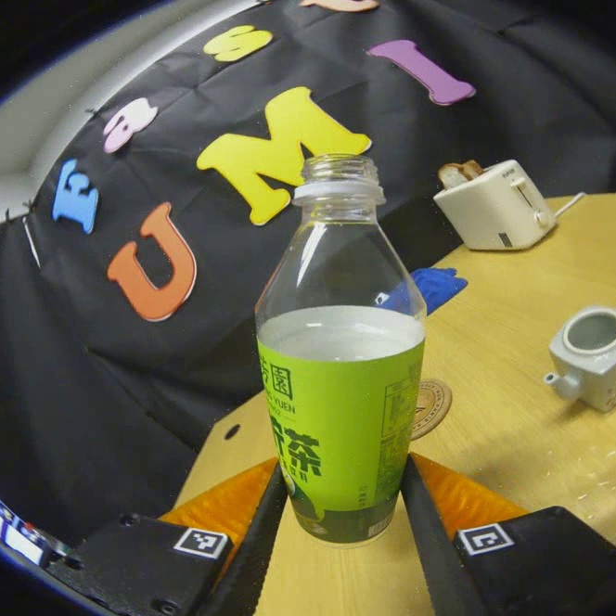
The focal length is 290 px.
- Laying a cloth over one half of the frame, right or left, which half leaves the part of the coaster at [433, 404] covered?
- right
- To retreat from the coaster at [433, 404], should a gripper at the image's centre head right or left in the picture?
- left
